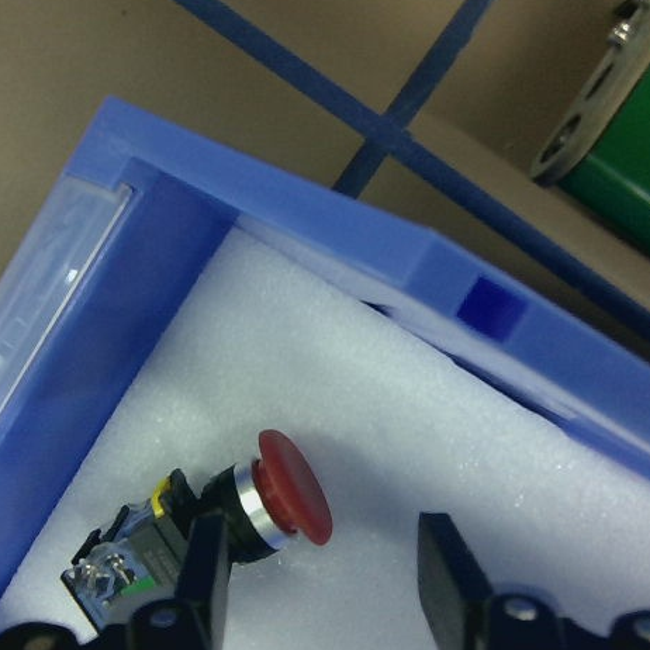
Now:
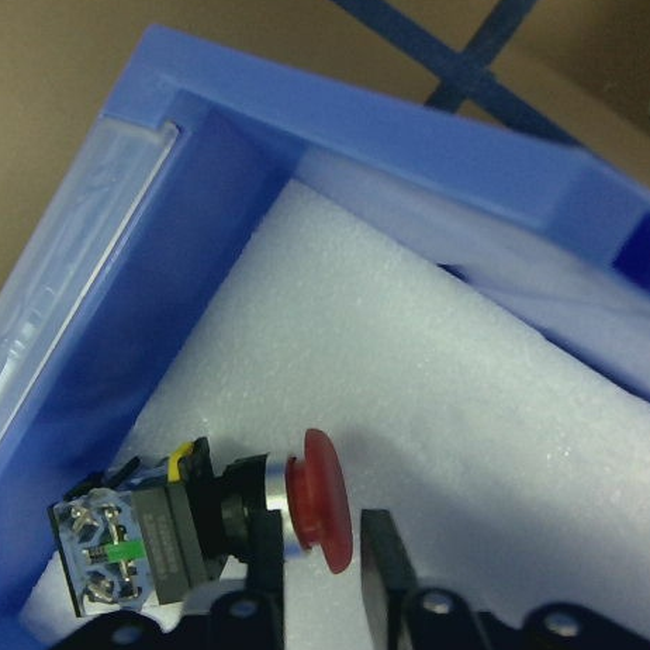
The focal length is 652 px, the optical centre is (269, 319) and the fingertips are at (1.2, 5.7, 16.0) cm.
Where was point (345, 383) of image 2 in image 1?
[283, 405]
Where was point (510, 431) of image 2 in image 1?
[427, 445]
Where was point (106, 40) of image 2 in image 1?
[68, 101]
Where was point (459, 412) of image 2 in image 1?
[382, 430]
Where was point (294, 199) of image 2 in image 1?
[237, 244]
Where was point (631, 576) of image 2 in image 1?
[535, 571]
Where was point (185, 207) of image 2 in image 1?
[139, 254]
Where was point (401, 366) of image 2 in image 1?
[331, 390]
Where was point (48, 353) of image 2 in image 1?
[16, 383]
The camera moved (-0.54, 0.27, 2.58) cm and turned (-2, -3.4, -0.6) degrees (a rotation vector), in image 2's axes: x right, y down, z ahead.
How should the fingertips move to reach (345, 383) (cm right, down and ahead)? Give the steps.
Same point in image 1: (283, 405)
Lens distortion: small
Without the rotation = (283, 405) rotated by (2, 3.4, 0.6) degrees = (321, 383)
Disparity in x = 321 - 345 = -24 px
Pixels from centre = 321 - 269 = 52 px
Depth = (focal length * move right - pixels from centre * move ahead) / disparity = (652 * (-0.54) - 52 * 2.58) / (-24) = (-352.08 - 134.16) / (-24) = -486.24 / (-24) = 20.3 cm
Right of the camera = (x - centre x) * depth / focal length = (345 - 269) * 20.3 / 652 = 2.4 cm
Down from the camera = (y - centre y) * depth / focal length = (383 - 319) * 20.3 / 652 = 2.0 cm
Offset = (right, down, depth) - fingertips = (2.4, 2.0, 20.3) - (1.2, 5.7, 16.0) = (1.2, -3.7, 4.3) cm
Is that point where the fingertips would close? no
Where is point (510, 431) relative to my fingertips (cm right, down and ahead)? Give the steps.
Same point in image 1: (427, 445)
Lens distortion: small
Without the rotation = (427, 445) rotated by (2, 3.4, 0.6) degrees = (466, 425)
Disparity in x = 466 - 510 = -44 px
Pixels from centre = 466 - 269 = 197 px
Depth = (focal length * move right - pixels from centre * move ahead) / disparity = (652 * (-0.54) - 197 * 2.58) / (-44) = (-352.08 - 508.26) / (-44) = -860.34 / (-44) = 19.6 cm
Right of the camera = (x - centre x) * depth / focal length = (510 - 269) * 19.6 / 652 = 7.2 cm
Down from the camera = (y - centre y) * depth / focal length = (431 - 319) * 19.6 / 652 = 3.4 cm
Offset = (right, down, depth) - fingertips = (7.2, 3.4, 19.6) - (1.2, 5.7, 16.0) = (6.0, -2.3, 3.6) cm
Is that point where the fingertips would close? no
